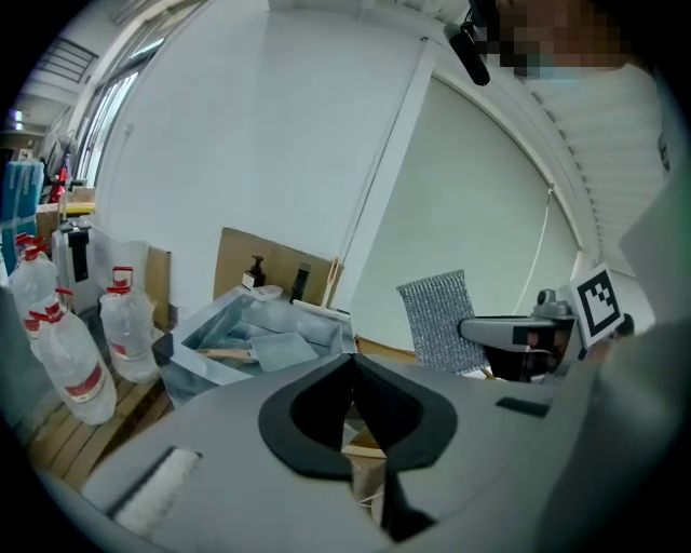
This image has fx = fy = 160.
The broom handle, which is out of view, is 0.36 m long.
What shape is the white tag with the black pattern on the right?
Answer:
square
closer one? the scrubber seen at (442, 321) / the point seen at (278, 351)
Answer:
Pretty sure it's the scrubber.
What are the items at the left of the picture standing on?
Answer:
They are standing on a slatted wooden surface.
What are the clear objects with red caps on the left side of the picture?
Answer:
large plastic bottles
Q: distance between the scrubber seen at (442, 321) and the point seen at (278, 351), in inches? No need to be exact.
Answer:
approx 22 in
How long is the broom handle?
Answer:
The broom handle is 0.36 m long.
